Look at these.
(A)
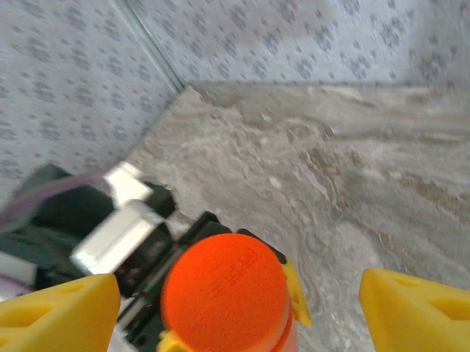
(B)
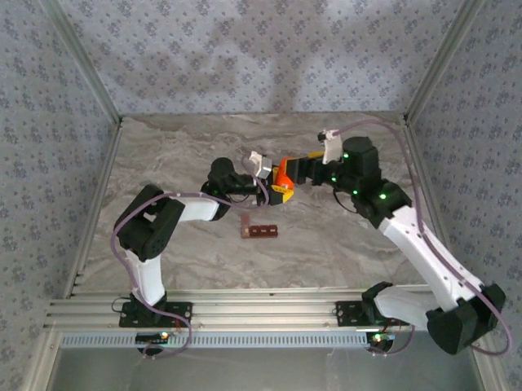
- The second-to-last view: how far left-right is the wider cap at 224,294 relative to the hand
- 0.5 centimetres left
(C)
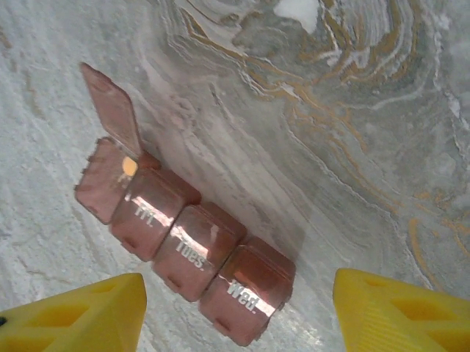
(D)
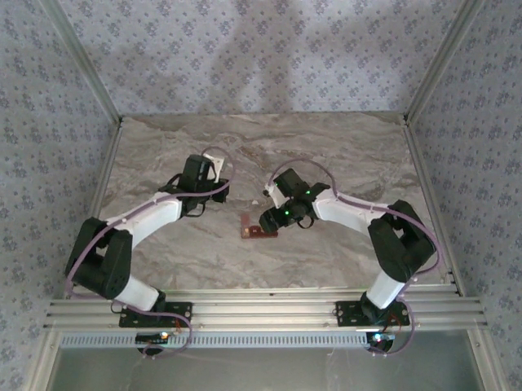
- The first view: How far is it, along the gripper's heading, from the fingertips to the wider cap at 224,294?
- 0.8 centimetres
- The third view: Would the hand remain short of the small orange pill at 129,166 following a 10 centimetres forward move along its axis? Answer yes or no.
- No
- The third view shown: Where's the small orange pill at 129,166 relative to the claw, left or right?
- Left
